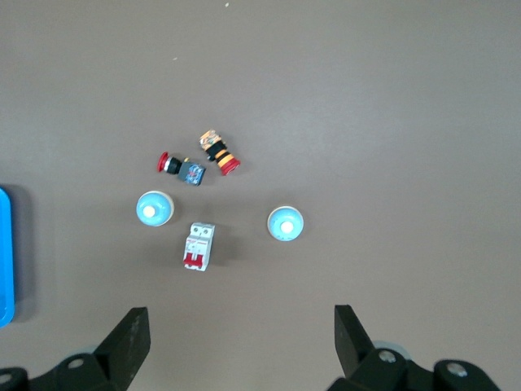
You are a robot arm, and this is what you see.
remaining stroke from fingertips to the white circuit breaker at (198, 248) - 351mm.
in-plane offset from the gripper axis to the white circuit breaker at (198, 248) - Left 92mm; down 66mm.
